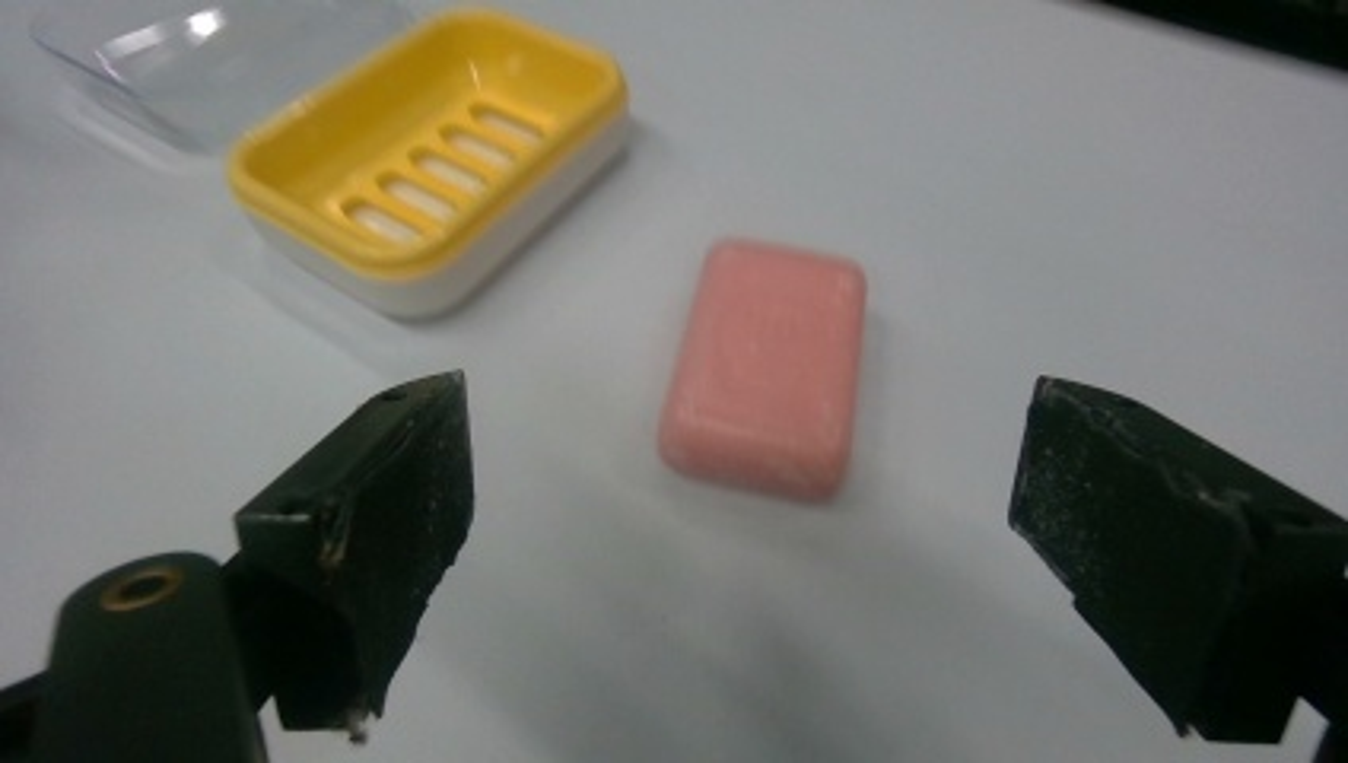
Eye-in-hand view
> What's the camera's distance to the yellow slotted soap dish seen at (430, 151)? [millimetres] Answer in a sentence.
The camera is separated from the yellow slotted soap dish seen at (430, 151) by 270 mm.
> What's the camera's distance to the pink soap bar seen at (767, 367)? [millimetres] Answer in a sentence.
The camera is separated from the pink soap bar seen at (767, 367) by 195 mm.
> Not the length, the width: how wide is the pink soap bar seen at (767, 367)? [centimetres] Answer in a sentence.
The physical width of the pink soap bar seen at (767, 367) comes out to 5 cm.
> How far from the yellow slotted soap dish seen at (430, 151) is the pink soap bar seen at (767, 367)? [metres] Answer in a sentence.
The direct distance between the pink soap bar seen at (767, 367) and the yellow slotted soap dish seen at (430, 151) works out to 0.17 m.
